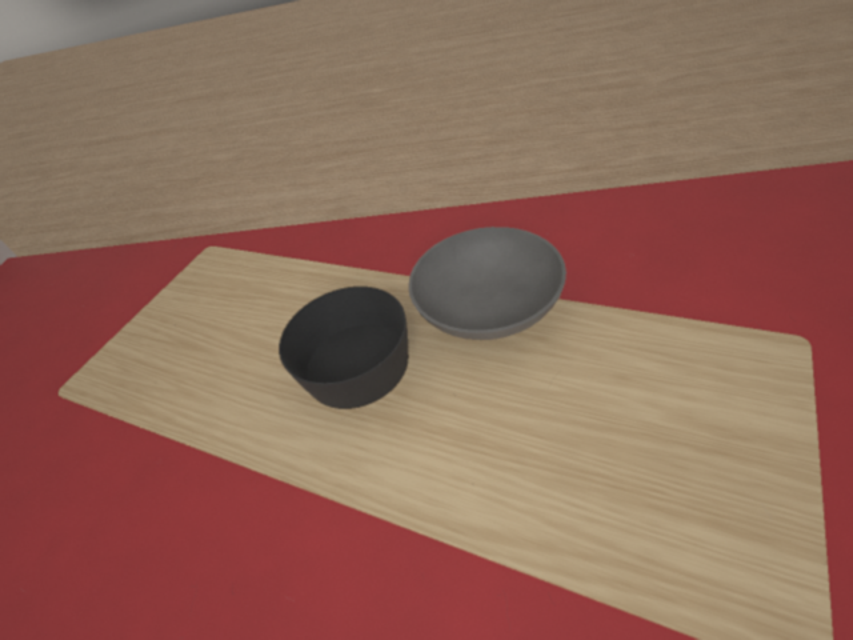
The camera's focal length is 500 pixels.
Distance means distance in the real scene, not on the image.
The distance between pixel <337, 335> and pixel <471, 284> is 13.7 cm.
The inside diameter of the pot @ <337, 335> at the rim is 10.6 cm.
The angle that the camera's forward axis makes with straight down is 45°.
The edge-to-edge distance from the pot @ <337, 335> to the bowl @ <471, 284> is 1.1 cm.
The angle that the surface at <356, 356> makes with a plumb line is 90°.
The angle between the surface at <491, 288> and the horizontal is 0°.
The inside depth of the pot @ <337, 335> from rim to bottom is 4.2 cm.
